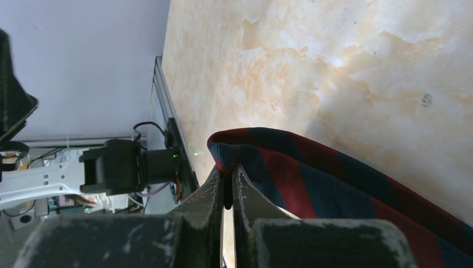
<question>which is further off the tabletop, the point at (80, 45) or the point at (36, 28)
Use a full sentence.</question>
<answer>The one that's higher is the point at (36, 28).</answer>
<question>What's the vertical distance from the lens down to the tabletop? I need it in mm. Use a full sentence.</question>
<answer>The camera is 130 mm above the tabletop.</answer>
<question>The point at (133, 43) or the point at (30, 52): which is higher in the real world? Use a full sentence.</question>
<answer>The one that's higher is the point at (30, 52).</answer>
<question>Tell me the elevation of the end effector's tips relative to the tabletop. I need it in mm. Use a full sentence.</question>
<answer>The fingertips are 62 mm off the tabletop.</answer>
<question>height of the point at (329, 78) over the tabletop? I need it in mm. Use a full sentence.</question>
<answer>The point at (329, 78) is 0 mm above the tabletop.</answer>
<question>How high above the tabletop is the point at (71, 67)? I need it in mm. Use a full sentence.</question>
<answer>Relative to the tabletop, the height of the point at (71, 67) is 189 mm.</answer>
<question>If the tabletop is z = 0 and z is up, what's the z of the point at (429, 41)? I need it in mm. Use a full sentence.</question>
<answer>Relative to the tabletop, the height of the point at (429, 41) is 0 mm.</answer>
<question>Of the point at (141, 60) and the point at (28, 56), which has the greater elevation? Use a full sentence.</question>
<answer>Of the point at (141, 60) and the point at (28, 56), the point at (28, 56) is higher.</answer>
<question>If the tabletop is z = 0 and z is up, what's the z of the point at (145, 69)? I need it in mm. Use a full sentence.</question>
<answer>Relative to the tabletop, the height of the point at (145, 69) is 27 mm.</answer>
